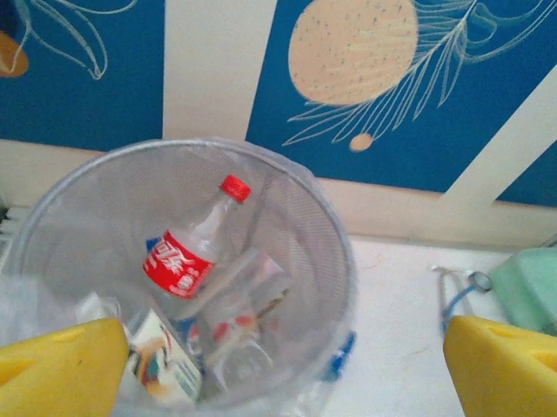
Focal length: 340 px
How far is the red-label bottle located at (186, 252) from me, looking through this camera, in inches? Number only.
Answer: 12.9
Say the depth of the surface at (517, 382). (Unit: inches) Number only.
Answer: 2.6
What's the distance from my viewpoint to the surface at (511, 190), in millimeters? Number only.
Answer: 695
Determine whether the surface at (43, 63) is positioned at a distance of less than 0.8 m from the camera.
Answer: Yes
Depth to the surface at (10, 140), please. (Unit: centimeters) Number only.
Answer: 48.7
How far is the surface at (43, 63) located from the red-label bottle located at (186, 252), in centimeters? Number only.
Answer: 30.9
